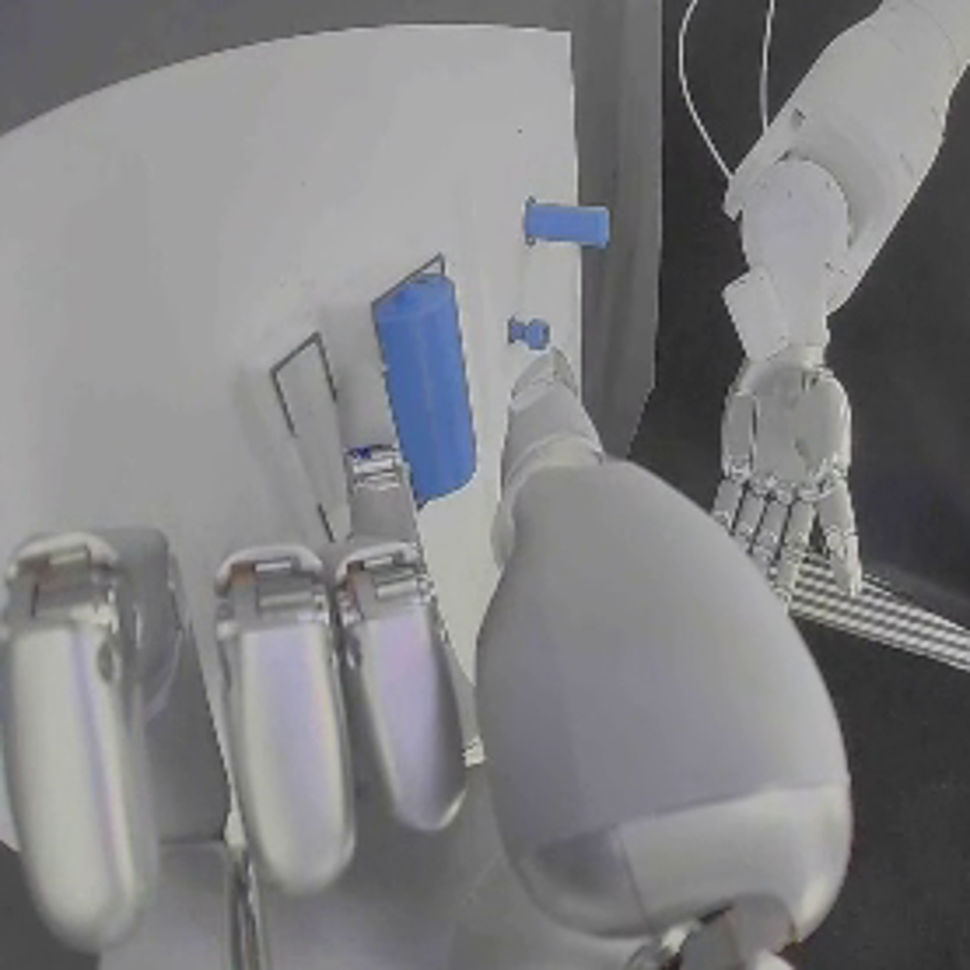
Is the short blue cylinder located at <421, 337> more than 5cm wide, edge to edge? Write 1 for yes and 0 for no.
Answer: 0
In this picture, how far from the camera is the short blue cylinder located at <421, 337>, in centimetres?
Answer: 14.4cm
